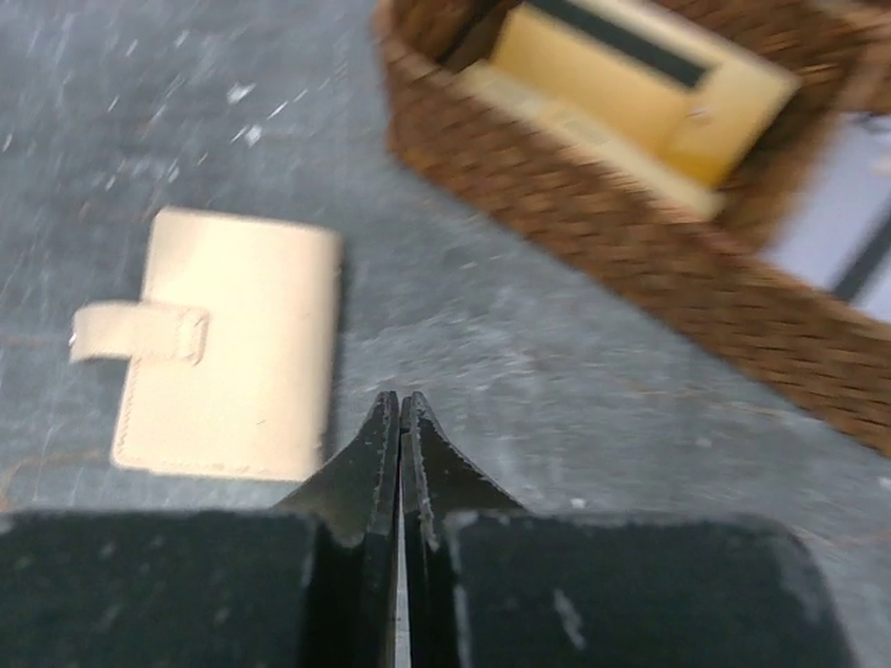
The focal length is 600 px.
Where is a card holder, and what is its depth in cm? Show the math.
Pixel: (224, 334)
Edge pixels: (191, 474), (214, 214)
Size in pixels = sqrt((214 - 191)^2 + (474 - 214)^2) = 261 px
Physical size ≈ 10.4 cm
Distance = focal length * physical size / size in pixels = 600 * 10.4 / 261 = 23.9 cm
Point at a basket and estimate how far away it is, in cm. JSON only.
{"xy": [888, 388], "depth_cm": 19.4}
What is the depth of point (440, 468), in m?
0.10
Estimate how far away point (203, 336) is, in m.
0.24
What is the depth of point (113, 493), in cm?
25.3
